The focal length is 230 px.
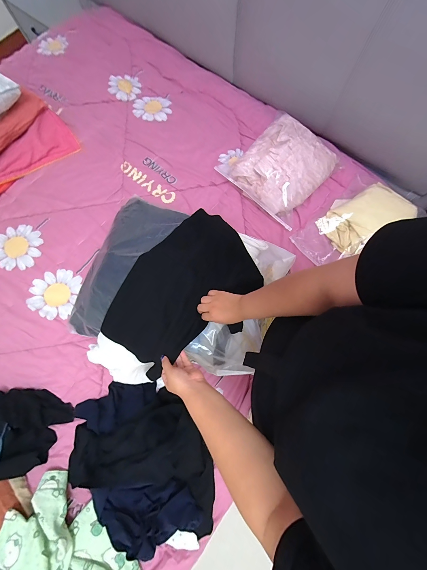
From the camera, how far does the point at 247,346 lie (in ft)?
2.270

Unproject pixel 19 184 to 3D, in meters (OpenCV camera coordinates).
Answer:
(-0.707, -0.367, 0.831)

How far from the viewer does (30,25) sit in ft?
3.988

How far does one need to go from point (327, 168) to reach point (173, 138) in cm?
57.8

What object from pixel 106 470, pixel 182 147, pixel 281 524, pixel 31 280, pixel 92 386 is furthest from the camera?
pixel 182 147

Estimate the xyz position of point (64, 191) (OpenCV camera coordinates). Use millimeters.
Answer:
(-543, -338, 828)

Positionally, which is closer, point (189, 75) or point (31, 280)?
point (31, 280)

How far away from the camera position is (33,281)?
75.8 centimetres

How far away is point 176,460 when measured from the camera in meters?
0.570

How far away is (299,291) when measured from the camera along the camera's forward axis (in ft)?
1.172

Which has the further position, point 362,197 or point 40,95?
point 40,95

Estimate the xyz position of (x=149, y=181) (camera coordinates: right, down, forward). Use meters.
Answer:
(-0.241, -0.389, 0.858)

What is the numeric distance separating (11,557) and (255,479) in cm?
67.3

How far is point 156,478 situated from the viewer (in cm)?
54.2

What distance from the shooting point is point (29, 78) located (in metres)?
0.964

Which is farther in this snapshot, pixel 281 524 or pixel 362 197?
pixel 362 197

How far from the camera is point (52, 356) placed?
2.327ft

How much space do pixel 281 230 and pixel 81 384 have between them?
81.2 centimetres

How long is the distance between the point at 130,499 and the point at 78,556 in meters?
0.212

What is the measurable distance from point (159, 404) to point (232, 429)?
0.337 m

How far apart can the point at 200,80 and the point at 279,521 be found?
4.322 ft

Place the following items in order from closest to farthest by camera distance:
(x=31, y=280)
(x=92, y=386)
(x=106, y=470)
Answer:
(x=106, y=470), (x=92, y=386), (x=31, y=280)

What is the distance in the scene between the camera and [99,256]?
0.706 m
